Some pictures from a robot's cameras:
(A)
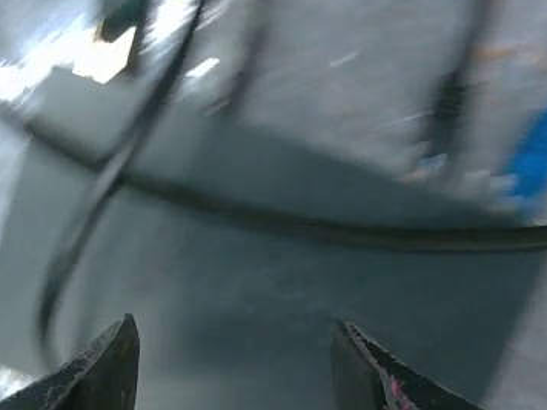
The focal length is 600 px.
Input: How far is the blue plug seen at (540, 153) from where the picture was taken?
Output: ~19.8 cm
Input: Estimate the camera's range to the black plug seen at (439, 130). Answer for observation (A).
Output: ~19.9 cm
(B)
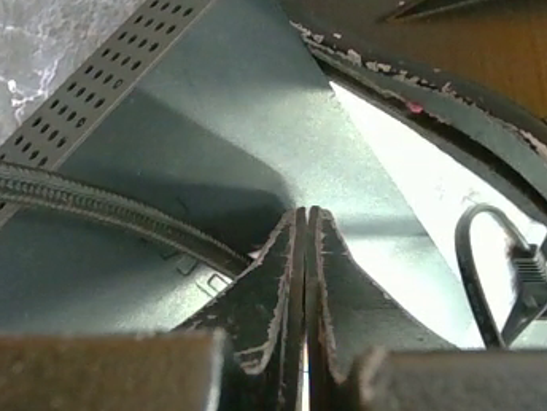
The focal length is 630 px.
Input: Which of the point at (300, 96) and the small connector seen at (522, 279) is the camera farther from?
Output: the small connector seen at (522, 279)
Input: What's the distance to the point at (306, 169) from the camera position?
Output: ~15.0 cm
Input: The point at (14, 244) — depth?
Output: ~11.6 cm
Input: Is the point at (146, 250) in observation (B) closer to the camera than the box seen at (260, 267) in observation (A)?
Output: yep
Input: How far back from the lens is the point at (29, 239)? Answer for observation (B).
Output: ~11.7 cm
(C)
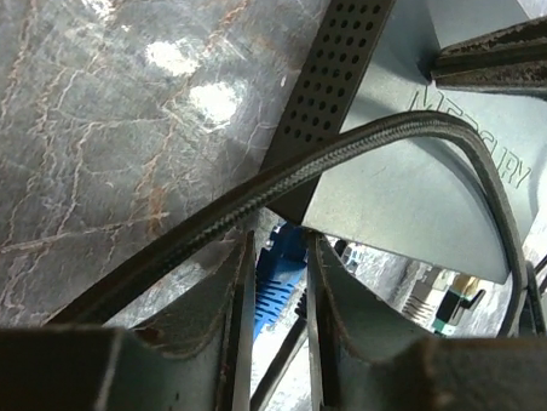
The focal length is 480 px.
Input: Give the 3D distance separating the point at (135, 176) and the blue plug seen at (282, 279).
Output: ~5.2 cm
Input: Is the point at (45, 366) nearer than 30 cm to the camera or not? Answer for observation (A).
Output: yep
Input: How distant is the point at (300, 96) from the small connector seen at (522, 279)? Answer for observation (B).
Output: ~19.5 cm
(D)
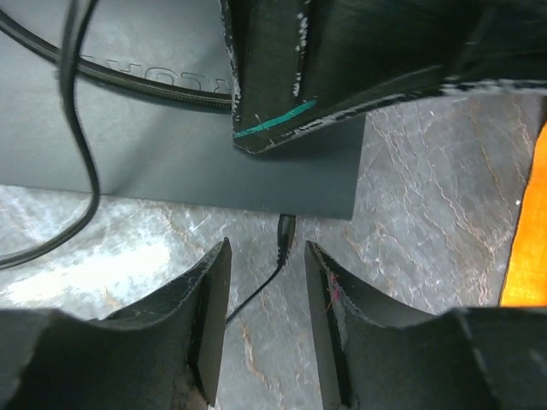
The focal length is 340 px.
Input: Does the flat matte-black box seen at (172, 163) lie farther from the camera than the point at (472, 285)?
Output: nope
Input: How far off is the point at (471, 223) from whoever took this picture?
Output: ~20.3 cm
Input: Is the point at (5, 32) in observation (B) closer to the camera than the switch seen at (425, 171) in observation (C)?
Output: yep
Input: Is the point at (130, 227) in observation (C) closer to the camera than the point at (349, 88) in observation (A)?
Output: yep
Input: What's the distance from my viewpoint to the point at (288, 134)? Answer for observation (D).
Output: ~12.3 cm
